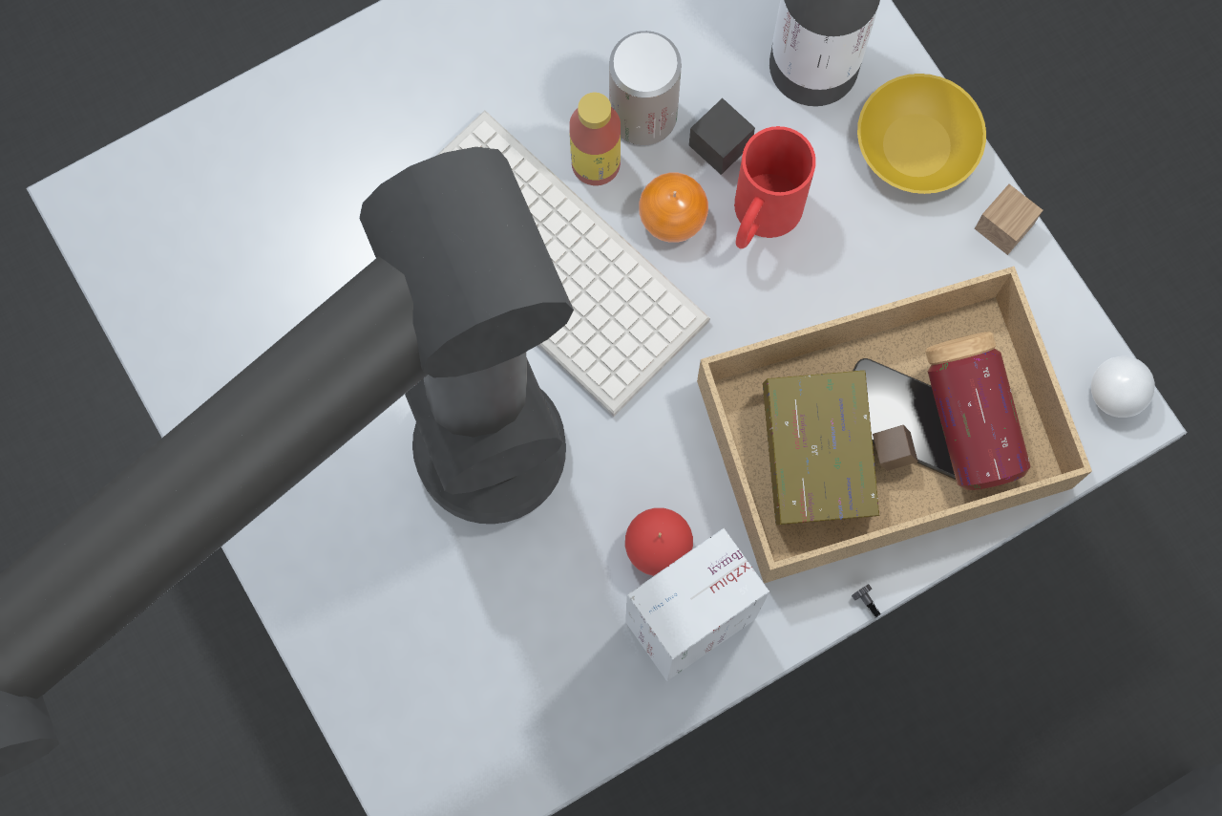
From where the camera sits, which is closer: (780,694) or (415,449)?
(415,449)

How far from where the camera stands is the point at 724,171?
1.82m

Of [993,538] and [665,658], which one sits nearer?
[665,658]

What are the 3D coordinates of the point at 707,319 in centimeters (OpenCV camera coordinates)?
(9.1, -8.3, 177.0)

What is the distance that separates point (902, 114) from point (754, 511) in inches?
17.34

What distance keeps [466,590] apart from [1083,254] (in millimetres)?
1107

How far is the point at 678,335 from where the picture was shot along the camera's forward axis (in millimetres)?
1765

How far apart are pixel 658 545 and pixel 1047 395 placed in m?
0.38

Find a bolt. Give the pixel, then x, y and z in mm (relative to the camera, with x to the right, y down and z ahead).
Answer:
[867, 599], at (232, 173, 1704)

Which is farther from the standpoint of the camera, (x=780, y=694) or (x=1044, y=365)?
(x=780, y=694)

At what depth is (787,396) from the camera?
1688 mm

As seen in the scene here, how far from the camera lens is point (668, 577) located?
5.104 feet

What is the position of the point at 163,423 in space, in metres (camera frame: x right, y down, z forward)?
(-0.417, 0.015, 1.759)

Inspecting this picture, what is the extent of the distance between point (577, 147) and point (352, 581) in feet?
1.47

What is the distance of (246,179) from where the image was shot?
1.82 meters

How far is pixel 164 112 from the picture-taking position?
8.213 ft

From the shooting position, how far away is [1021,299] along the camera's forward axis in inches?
67.30

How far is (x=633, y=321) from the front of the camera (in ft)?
5.79

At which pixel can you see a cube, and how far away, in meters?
(895,447), 1.705 meters
